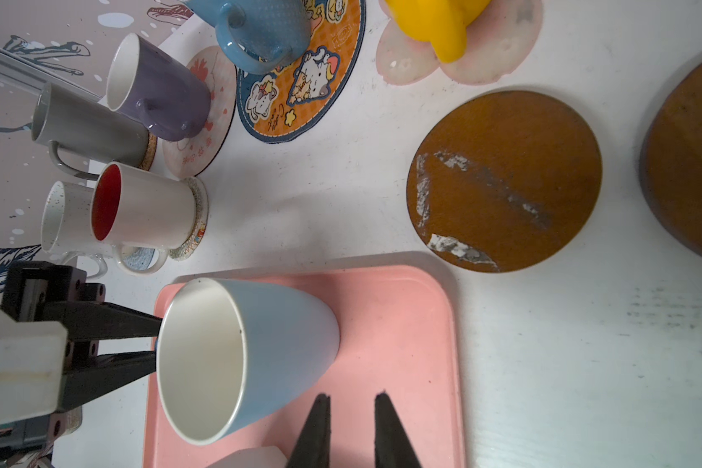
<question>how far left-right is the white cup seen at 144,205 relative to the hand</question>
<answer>left: 22.6 centimetres</answer>
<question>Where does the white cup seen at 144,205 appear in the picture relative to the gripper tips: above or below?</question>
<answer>above</answer>
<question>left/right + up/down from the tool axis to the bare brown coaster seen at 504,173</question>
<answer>right: 9.4 centimetres / up: 4.8 centimetres</answer>
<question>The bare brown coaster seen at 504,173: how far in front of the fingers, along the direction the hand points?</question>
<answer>11.3 centimetres</answer>
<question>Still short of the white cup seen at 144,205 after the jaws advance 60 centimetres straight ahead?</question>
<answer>no</answer>
